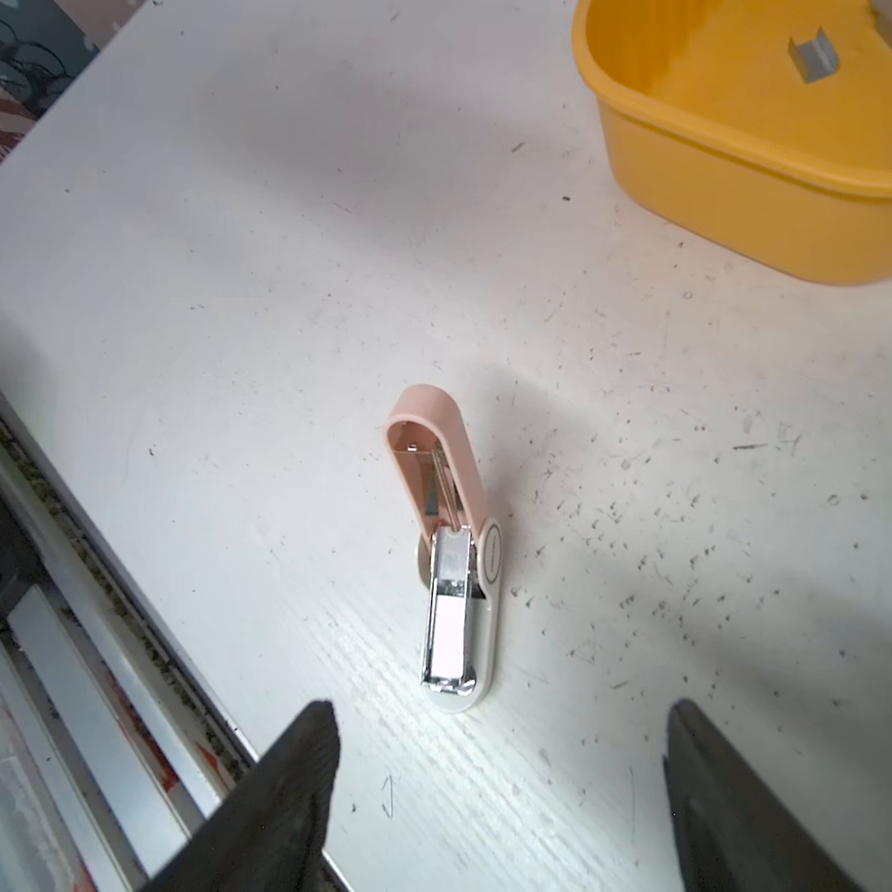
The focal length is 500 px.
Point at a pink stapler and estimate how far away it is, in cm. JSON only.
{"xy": [460, 546], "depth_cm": 18.2}
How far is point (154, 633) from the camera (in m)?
0.239
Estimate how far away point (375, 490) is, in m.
0.227
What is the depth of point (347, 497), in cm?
23.0
